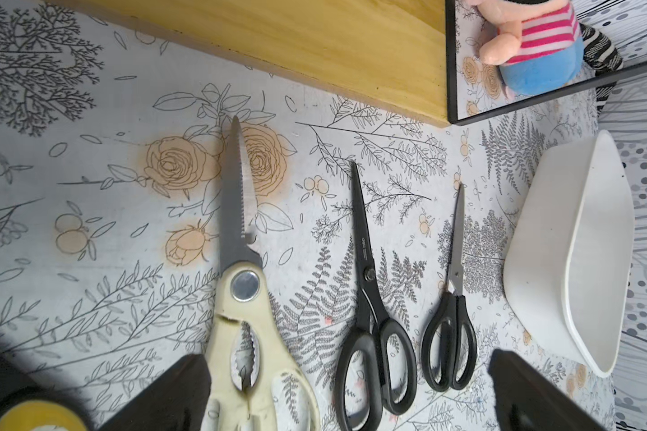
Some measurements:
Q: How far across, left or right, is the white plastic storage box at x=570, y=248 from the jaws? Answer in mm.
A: Right: 212 mm.
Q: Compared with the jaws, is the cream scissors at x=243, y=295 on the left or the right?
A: Left.
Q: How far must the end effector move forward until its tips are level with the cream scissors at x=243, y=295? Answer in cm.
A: 5.7 cm.
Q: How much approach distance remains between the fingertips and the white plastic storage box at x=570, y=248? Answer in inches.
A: 6.6 in.
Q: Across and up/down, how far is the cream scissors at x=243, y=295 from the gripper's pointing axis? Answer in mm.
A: Left: 52 mm, down: 28 mm.
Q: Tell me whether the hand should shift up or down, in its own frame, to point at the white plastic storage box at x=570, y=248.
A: Down.
